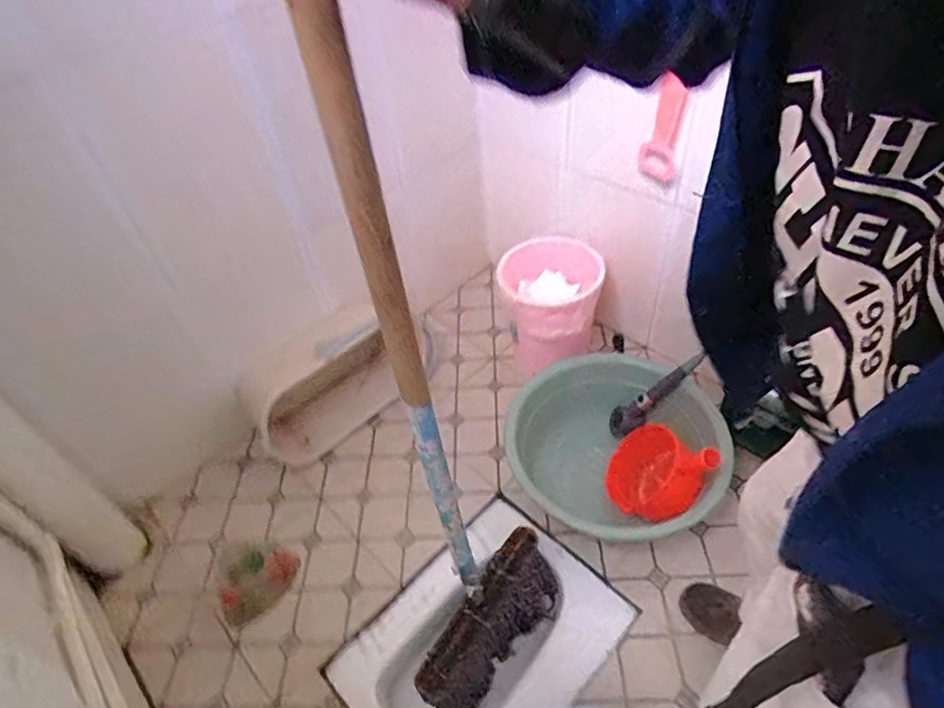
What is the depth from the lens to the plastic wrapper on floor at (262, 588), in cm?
116.8
